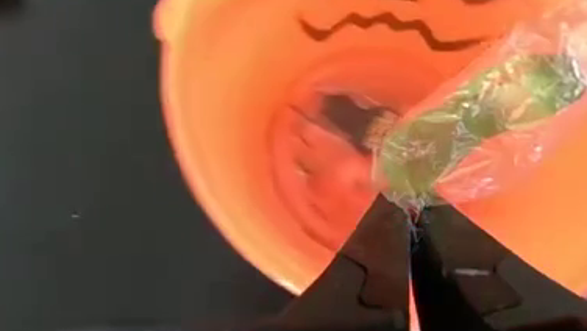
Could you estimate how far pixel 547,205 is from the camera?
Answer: Roughly 0.164 m.
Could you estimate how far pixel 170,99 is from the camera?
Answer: Roughly 0.133 m.
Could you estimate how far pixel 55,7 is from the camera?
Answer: Roughly 0.263 m.
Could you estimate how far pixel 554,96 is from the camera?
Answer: Roughly 0.103 m.
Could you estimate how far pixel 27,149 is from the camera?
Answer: Roughly 0.248 m.
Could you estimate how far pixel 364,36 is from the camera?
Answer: Roughly 0.242 m.
